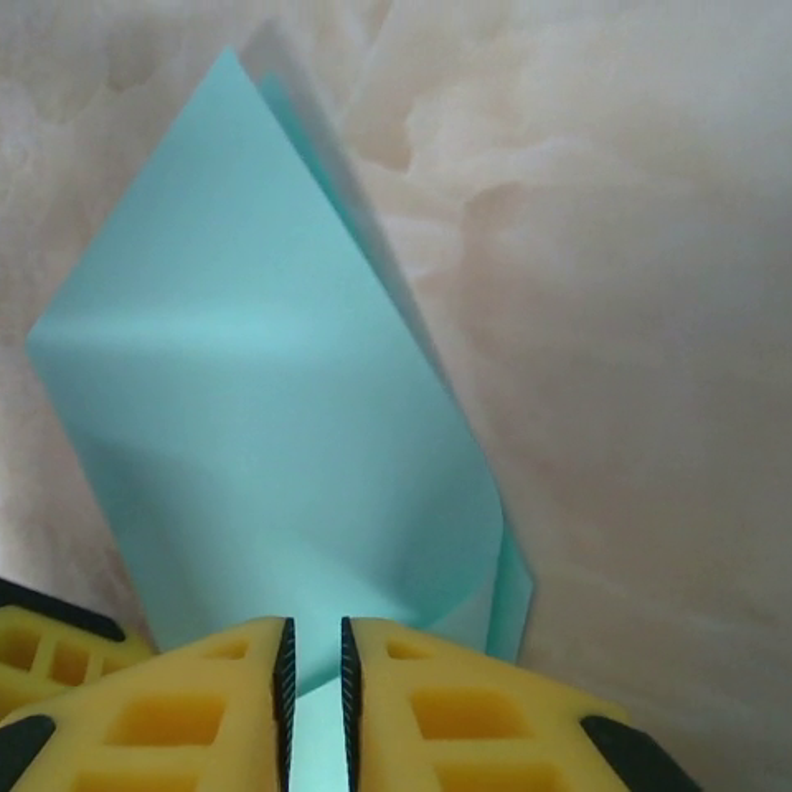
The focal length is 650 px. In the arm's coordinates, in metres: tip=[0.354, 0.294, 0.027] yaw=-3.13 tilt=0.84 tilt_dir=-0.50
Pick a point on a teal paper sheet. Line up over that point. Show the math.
Teal paper sheet: at (268, 429)
Where the gripper would land: (379, 620)
Offset right in the picture ~ -0.025 m
Offset up in the picture ~ 0.028 m
Picture right, in the arm's axes = (cos(yaw), sin(yaw)) = (cos(-3.13), sin(-3.13)) = (-1.000, -0.012)
Picture up, in the arm's axes = (-sin(yaw), cos(yaw)) = (0.012, -1.000)
Move = offset right * picture right + offset up * picture up = -0.025 * (-1.000, -0.012) + 0.028 * (0.012, -1.000) = (0.025, -0.028) m
New position = tip + move = (0.354, 0.294) + (0.025, -0.028) = (0.379, 0.266) m
Length of the move = sqrt(0.025**2 + (-0.028)**2) = 0.038 m
Lined up before the move (within 0.02 m)? 0.038 >= 0.02, so no
